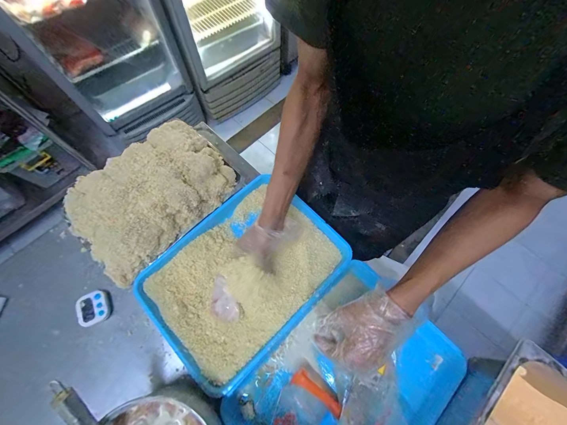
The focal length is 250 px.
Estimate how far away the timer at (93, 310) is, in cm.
55.9
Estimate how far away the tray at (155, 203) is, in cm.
61.1
